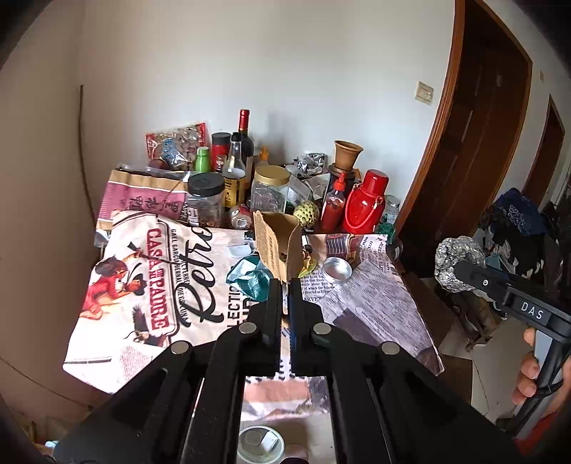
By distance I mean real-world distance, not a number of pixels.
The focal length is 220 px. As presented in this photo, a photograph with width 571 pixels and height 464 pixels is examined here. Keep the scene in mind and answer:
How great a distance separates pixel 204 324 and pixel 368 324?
1.068ft

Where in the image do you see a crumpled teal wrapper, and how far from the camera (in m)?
[250,277], 0.425 m

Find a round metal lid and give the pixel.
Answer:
(336, 270)

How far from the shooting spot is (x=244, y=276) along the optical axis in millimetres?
430

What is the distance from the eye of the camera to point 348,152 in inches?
22.41

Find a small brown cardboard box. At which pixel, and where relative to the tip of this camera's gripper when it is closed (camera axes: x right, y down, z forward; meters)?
(277,246), offset (-0.005, -0.025, -0.004)

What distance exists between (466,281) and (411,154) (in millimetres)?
898

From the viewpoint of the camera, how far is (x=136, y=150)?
683 mm

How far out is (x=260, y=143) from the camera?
76.4 centimetres

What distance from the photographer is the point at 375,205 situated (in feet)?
1.738

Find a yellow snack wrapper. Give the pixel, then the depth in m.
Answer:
(309, 264), 0.514 m

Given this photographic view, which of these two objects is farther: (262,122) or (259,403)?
(262,122)

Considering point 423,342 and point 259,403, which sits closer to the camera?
point 259,403

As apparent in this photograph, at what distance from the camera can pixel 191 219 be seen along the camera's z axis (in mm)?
496

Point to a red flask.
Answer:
(366,202)

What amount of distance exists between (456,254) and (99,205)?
1.233 m

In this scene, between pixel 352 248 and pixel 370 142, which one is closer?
pixel 352 248

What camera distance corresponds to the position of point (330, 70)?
603 millimetres

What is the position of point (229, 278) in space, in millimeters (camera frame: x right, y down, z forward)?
(-116, 102, 440)

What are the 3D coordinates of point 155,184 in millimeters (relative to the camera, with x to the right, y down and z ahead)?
(-368, -129, 533)

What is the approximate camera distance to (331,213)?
615mm

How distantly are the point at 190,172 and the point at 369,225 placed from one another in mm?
527
